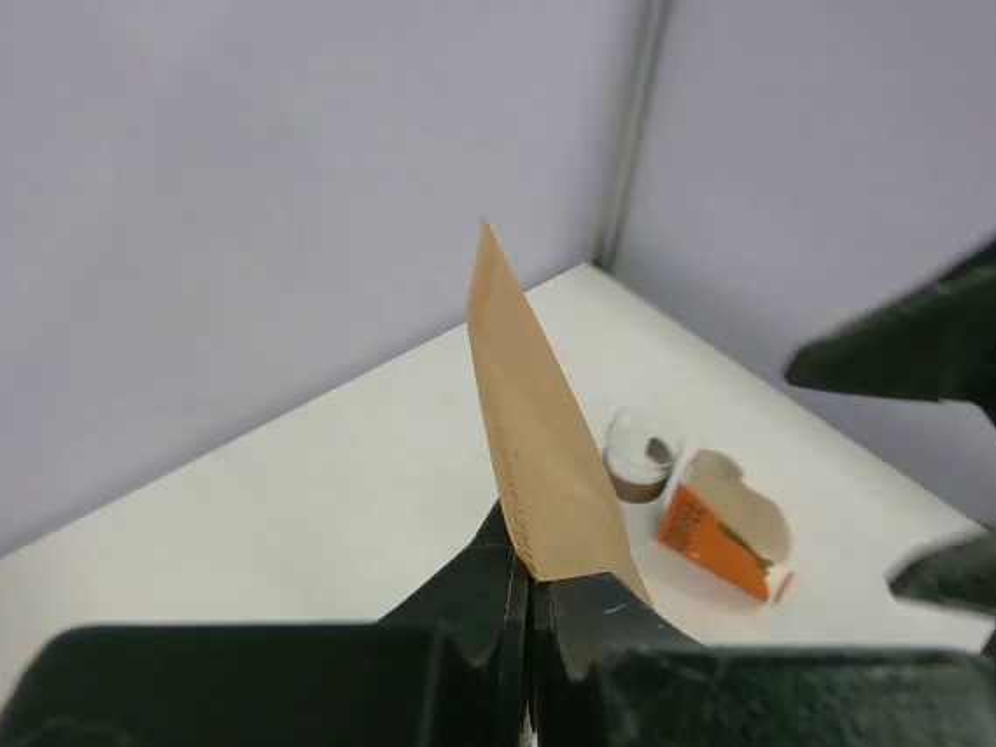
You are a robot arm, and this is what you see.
closer: the orange-and-white cardboard box or the tan paper filter: the tan paper filter
width of the orange-and-white cardboard box in scene: 10 cm
range the orange-and-white cardboard box at (730, 529) to the tan paper filter at (562, 515): 57 cm
